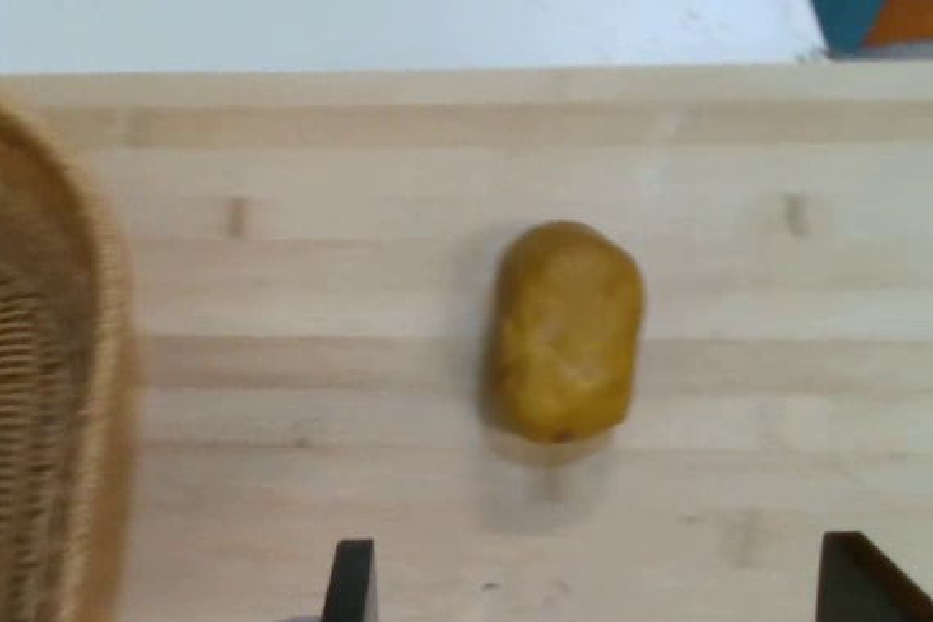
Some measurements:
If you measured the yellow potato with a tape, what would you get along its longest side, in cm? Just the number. 9
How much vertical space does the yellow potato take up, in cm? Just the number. 5
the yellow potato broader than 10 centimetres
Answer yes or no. no
